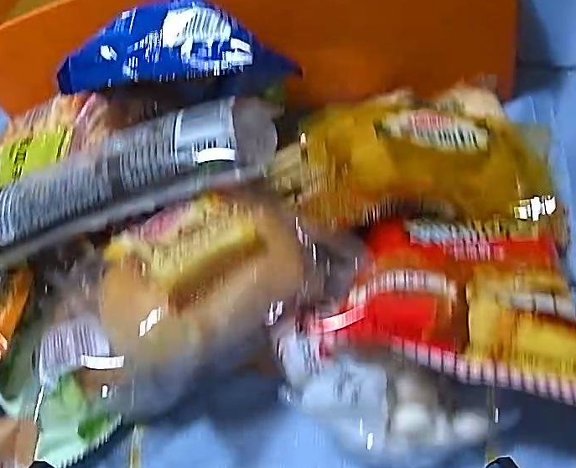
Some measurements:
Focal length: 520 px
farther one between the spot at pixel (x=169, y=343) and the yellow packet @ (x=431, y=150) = yellow packet @ (x=431, y=150)
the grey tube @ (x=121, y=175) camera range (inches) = 7.5
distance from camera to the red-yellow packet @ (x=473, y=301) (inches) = 6.1
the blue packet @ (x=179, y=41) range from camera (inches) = 8.2
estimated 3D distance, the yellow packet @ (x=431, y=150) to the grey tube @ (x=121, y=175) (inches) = 4.7
